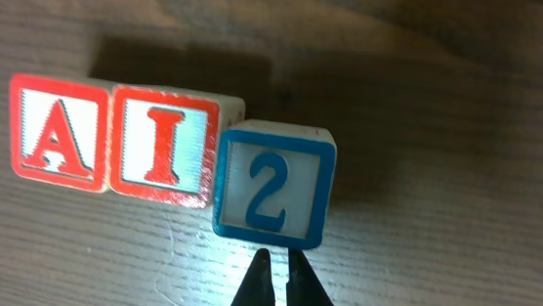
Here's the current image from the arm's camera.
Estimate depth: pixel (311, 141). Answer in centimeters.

7.7

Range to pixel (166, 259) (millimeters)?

120

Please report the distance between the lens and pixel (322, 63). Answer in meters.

0.102

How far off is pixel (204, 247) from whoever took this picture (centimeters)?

11.8

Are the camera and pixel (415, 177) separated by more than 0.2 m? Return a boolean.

False

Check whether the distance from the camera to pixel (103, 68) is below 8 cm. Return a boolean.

False

